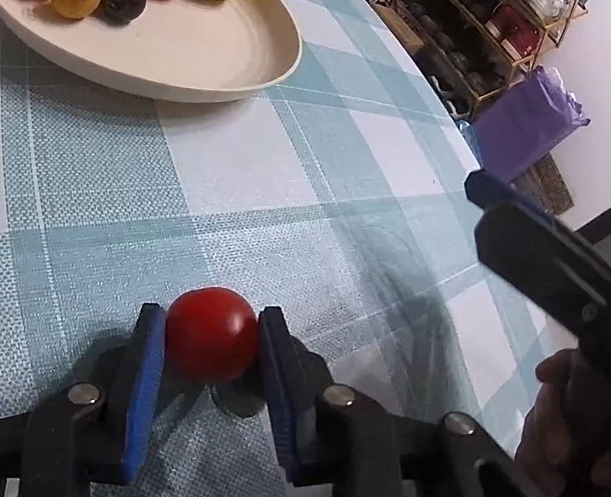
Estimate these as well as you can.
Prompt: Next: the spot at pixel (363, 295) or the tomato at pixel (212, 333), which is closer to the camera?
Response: tomato at pixel (212, 333)

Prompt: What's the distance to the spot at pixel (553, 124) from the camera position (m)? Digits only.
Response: 1.384

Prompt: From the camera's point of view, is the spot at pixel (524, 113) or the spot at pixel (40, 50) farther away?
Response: spot at pixel (524, 113)

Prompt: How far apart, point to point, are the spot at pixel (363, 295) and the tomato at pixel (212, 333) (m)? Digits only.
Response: 0.126

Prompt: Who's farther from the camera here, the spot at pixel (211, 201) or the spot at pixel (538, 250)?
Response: spot at pixel (211, 201)

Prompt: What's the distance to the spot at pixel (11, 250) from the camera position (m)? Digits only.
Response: 0.122

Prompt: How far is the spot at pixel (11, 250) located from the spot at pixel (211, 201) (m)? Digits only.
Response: 0.095

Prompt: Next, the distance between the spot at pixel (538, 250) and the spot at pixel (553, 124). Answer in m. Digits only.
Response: 1.632

